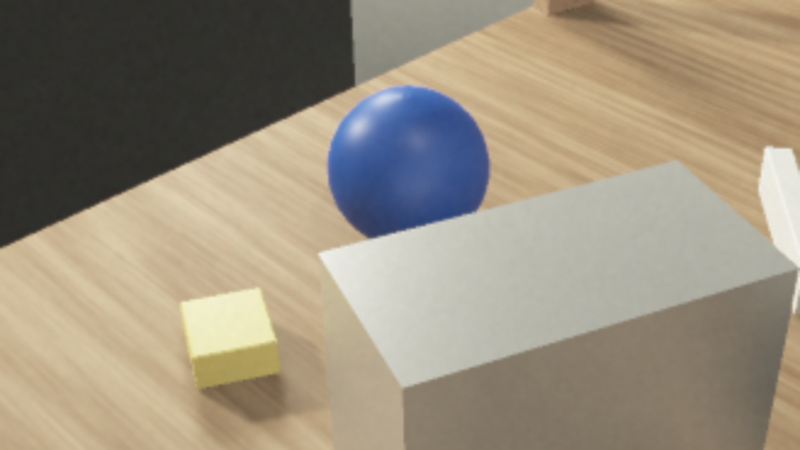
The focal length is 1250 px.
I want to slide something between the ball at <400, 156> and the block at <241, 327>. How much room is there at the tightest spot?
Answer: 4.8 centimetres
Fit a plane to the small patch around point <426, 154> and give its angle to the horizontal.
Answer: 50°
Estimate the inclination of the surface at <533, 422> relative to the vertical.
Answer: 0°
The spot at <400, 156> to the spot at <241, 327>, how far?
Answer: 8.8 centimetres
